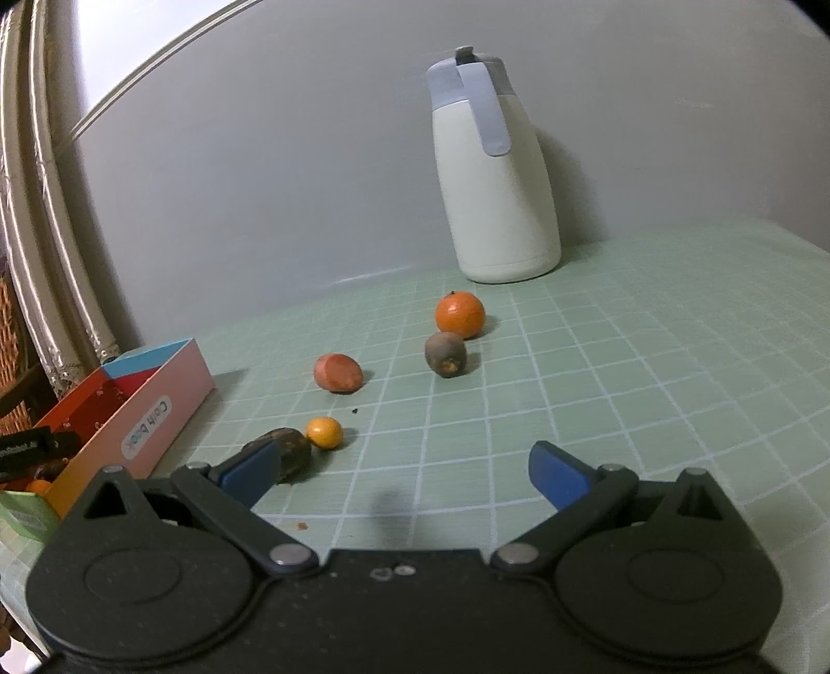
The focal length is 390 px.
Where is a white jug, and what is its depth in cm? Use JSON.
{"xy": [491, 249], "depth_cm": 40.2}
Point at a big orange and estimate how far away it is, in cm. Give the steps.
Pixel: (459, 314)
Endpoints: (437, 306), (484, 321)
Apparent size = sqrt((484 - 437)^2 + (321 - 306)^2) = 49 px
True size: about 4.0 cm
Distance = focal length * true size / apparent size = 390 * 4.0 / 49 = 31.8 cm
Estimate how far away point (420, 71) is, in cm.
43.2
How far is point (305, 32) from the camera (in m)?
0.42
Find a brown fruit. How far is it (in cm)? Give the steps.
Pixel: (445, 349)
Endpoints: (445, 332), (445, 377)
Apparent size = 377 - 332 = 45 px
True size: about 3.2 cm
Distance = focal length * true size / apparent size = 390 * 3.2 / 45 = 27.7 cm
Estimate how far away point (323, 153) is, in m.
0.51
